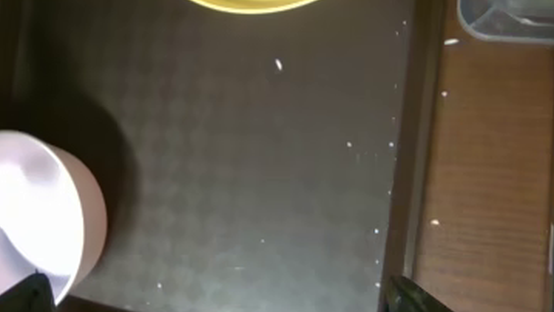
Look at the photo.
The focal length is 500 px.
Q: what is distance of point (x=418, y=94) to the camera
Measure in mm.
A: 287 millimeters
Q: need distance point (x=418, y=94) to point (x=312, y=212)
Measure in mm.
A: 89 millimeters
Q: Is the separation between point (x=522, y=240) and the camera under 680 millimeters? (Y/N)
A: Y
